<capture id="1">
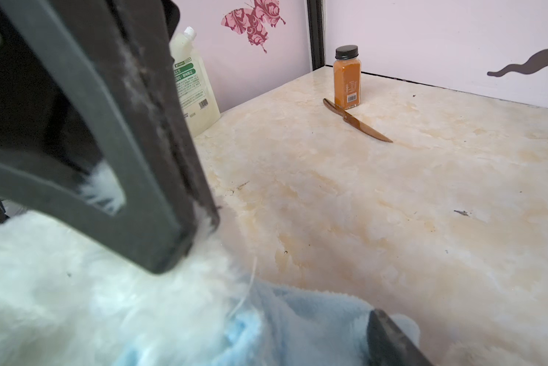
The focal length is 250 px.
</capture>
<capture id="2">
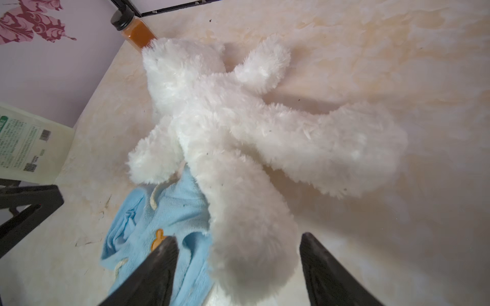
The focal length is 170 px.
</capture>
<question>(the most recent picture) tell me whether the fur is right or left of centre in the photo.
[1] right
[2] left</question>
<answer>1</answer>
